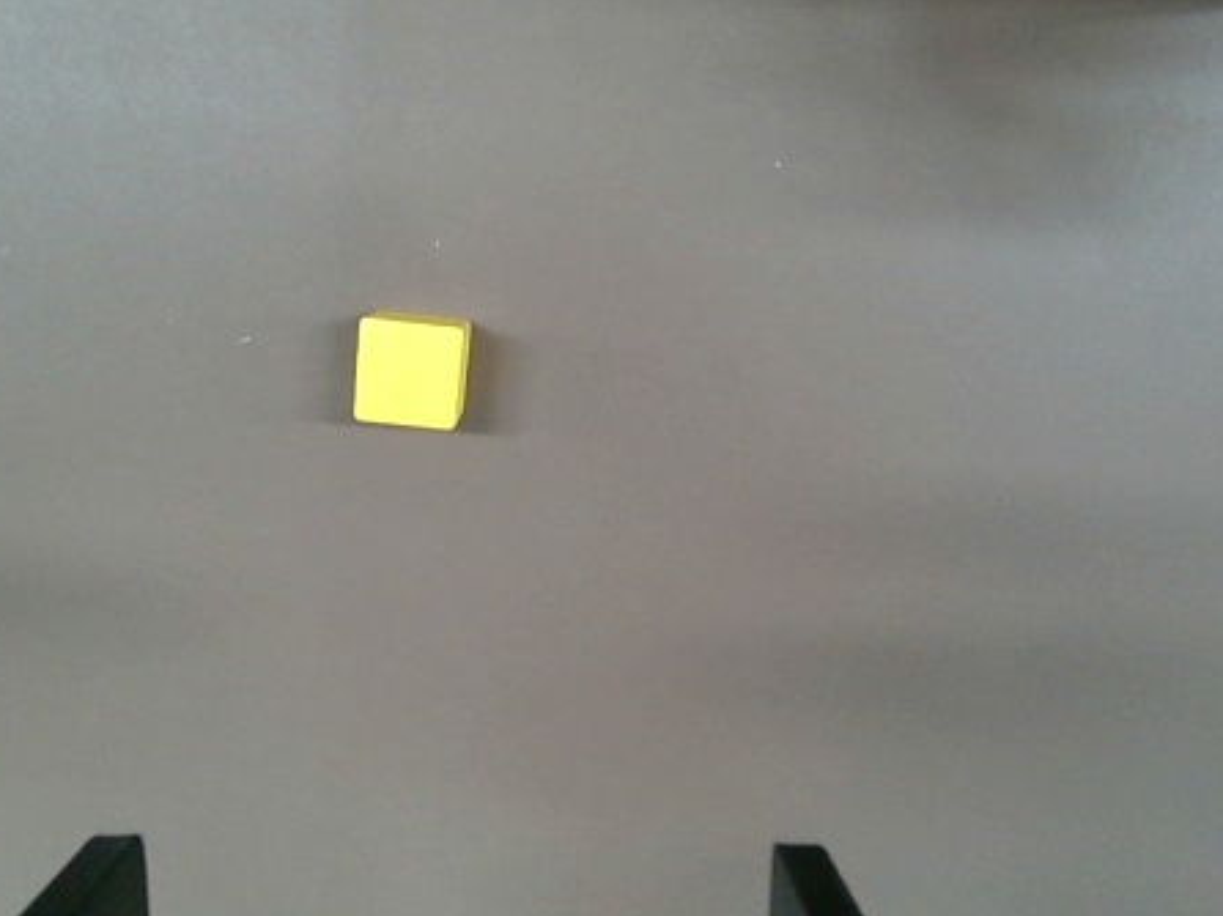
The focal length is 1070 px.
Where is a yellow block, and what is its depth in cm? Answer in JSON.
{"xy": [412, 357], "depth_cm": 50.1}
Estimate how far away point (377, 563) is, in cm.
57.9
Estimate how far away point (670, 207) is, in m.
0.530
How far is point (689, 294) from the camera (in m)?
0.540
